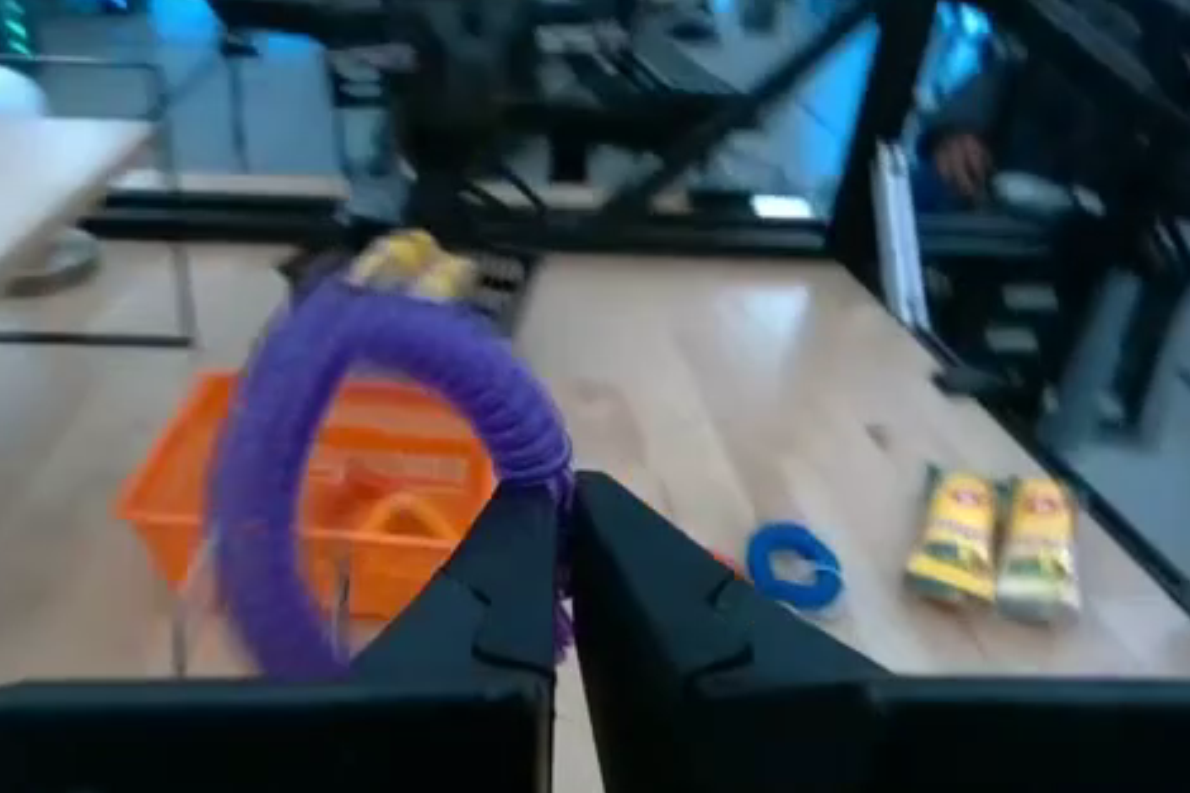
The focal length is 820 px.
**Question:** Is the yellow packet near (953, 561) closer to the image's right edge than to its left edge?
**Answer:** Yes

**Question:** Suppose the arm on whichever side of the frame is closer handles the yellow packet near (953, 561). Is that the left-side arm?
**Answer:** No

